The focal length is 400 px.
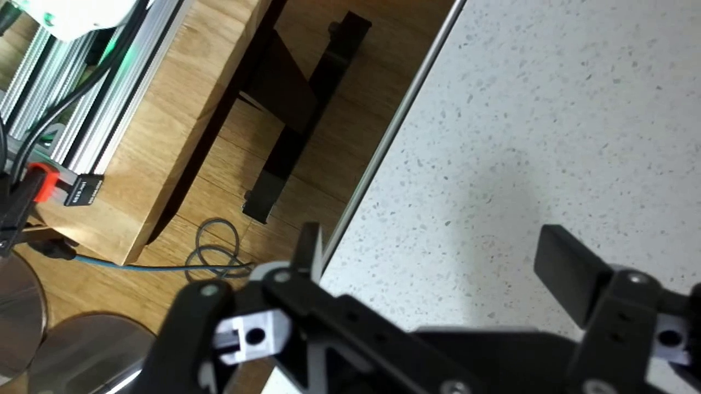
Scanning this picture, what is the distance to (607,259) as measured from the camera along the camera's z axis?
272 millimetres

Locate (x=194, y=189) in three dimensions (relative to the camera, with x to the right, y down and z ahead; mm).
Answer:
(-492, -30, 1248)

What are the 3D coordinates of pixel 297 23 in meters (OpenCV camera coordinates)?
(-0.167, -0.523, 1.199)

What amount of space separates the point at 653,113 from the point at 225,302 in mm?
298

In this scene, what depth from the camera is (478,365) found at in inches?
3.33

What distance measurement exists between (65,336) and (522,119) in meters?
1.546

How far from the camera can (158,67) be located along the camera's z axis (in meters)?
0.462

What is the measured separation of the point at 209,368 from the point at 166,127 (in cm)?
43.9

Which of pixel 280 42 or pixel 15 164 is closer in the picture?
pixel 15 164

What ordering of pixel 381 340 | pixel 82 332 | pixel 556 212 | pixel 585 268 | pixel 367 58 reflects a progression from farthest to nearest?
1. pixel 82 332
2. pixel 367 58
3. pixel 556 212
4. pixel 585 268
5. pixel 381 340

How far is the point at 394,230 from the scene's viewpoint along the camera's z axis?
11.08 inches

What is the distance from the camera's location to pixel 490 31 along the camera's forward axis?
0.903 ft

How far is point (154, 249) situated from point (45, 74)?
3.013 ft

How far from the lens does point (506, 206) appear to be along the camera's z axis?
276mm

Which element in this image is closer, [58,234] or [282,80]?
[58,234]

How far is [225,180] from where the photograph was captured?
1.243m

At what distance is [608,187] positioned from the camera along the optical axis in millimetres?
271

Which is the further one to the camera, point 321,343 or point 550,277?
point 550,277

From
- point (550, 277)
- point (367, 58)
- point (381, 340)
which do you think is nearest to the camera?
point (381, 340)

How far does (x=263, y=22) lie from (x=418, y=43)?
2.620 feet

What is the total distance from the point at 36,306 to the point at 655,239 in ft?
5.359

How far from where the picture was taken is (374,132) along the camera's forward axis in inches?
47.56

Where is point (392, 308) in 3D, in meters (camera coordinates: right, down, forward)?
(0.028, 0.078, 0.282)
